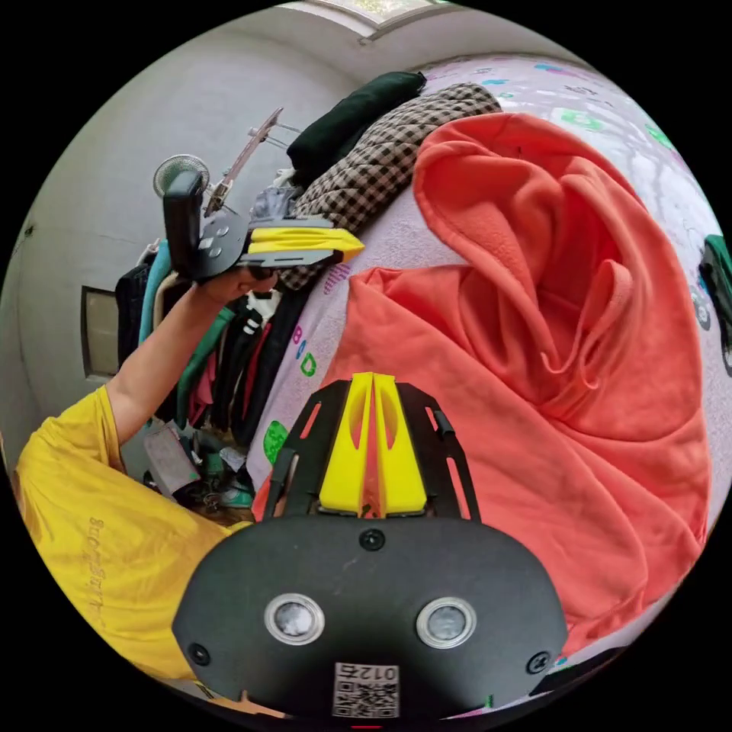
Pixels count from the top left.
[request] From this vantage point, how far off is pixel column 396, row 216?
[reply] 27.6 cm
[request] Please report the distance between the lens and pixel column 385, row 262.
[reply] 27.9 cm
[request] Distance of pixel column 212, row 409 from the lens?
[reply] 47.0 cm
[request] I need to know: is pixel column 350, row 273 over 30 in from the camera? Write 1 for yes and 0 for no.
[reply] 0
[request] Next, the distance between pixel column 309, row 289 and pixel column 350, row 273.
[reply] 13.5 cm
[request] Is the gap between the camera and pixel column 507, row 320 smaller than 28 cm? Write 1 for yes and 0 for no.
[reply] 1
